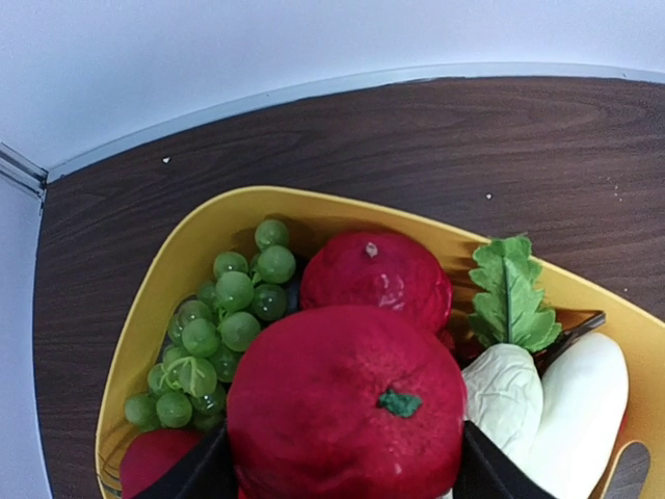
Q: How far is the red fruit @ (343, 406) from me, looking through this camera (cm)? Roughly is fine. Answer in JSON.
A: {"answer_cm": 7}
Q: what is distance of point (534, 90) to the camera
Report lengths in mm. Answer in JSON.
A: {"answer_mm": 298}
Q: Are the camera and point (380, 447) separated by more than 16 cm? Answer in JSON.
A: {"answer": false}
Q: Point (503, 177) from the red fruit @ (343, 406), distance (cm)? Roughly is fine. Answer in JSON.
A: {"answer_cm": 27}
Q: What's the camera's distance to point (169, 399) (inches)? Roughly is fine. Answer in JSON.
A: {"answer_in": 6}
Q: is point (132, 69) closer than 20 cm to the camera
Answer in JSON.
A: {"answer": false}
